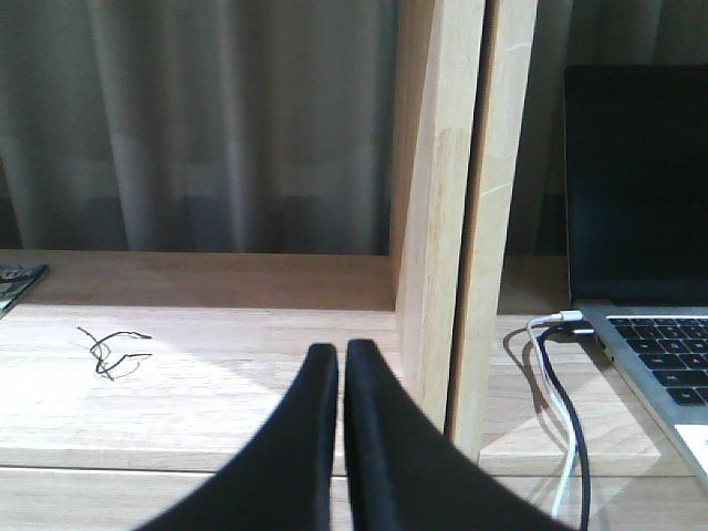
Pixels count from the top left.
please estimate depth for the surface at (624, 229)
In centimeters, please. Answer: Approximately 49.3cm
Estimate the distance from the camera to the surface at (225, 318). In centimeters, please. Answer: Approximately 48.5cm
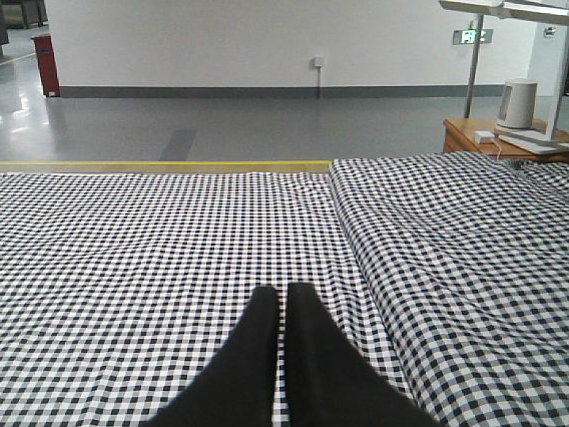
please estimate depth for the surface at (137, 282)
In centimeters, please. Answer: Approximately 95.2cm
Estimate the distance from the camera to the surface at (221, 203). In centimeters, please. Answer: Approximately 127.0cm
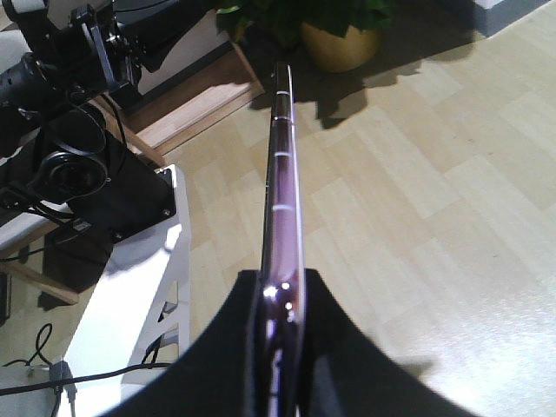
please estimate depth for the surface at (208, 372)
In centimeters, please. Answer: Approximately 7.1cm
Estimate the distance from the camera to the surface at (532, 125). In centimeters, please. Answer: Approximately 126.8cm
